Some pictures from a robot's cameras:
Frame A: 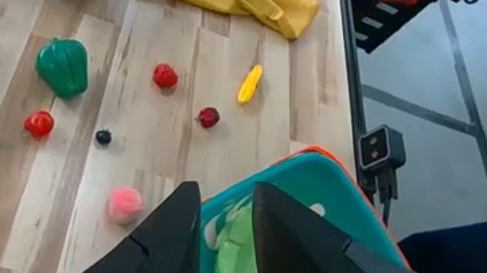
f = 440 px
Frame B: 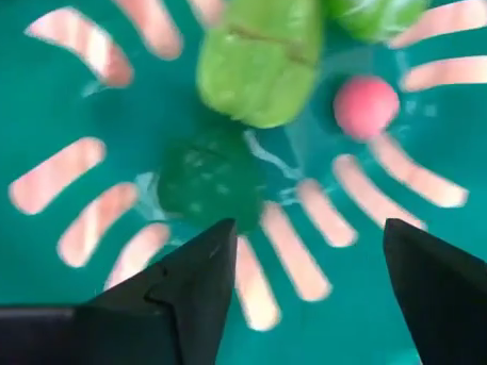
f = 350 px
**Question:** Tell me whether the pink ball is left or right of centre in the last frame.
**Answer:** right

